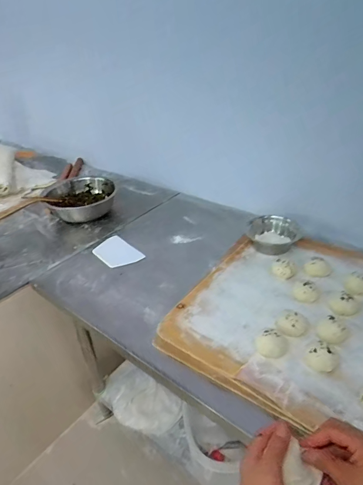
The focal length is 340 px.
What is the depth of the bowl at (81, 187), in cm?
143.0
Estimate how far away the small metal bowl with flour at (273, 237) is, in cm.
112.6
